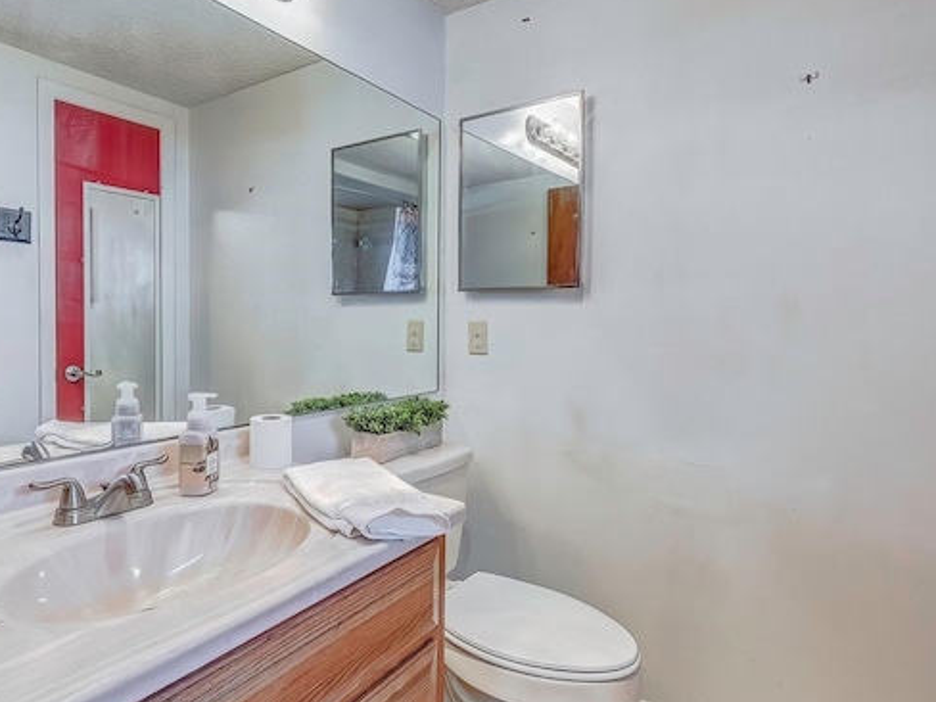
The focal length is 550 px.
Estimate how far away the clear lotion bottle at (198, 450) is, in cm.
101.1
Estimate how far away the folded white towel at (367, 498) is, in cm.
88.1
